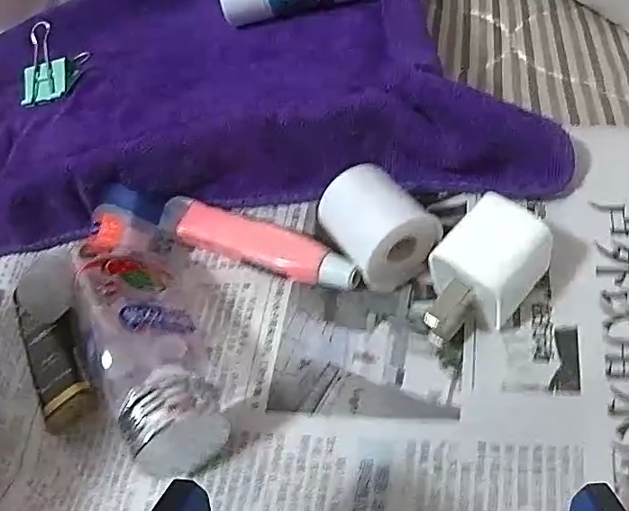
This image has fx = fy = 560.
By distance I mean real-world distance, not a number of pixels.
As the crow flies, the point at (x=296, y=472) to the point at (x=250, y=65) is 20.9cm.
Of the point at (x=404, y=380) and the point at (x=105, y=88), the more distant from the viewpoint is the point at (x=105, y=88).
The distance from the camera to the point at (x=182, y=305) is 18.3cm.
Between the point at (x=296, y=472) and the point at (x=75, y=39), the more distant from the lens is the point at (x=75, y=39).
